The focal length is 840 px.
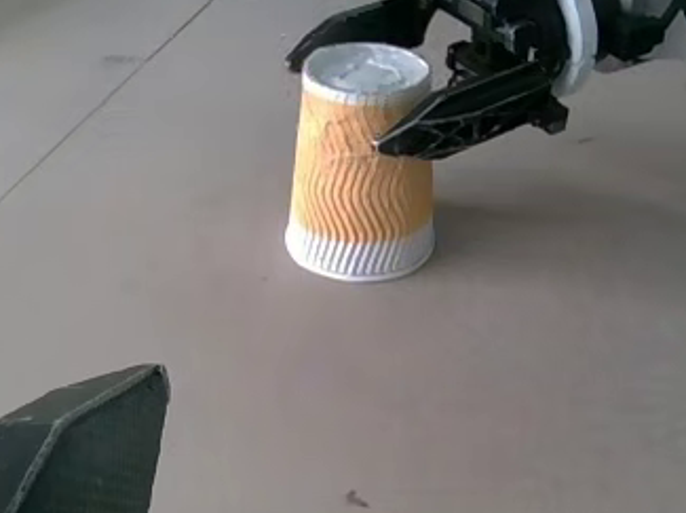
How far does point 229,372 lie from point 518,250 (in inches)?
6.14

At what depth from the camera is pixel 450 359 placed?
33.7cm

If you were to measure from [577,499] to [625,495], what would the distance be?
0.02 metres

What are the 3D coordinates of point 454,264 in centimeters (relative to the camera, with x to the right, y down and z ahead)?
(5.3, 0.4, 39.2)

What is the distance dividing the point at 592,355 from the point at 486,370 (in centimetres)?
4.6

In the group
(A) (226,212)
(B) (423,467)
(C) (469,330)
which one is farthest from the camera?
(A) (226,212)

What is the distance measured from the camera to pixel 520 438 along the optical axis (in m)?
0.30

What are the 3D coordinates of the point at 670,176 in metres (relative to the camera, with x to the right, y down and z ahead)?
(0.183, -0.045, 0.460)

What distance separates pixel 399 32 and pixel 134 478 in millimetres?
349

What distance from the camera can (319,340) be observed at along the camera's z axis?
0.35 meters

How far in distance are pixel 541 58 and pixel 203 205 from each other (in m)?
0.18

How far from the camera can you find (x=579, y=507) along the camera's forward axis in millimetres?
273

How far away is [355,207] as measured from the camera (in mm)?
368

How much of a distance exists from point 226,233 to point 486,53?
14.8 cm

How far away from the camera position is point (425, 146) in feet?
1.16

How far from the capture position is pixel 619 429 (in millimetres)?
304

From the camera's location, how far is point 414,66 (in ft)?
1.18

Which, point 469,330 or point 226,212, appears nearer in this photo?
point 469,330

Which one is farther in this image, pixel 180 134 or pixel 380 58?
pixel 180 134

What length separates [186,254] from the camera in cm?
39.6

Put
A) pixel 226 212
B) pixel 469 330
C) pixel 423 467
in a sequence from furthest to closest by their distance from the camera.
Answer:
pixel 226 212 → pixel 469 330 → pixel 423 467

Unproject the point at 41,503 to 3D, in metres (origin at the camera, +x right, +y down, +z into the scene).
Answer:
(-0.025, 0.021, 0.068)
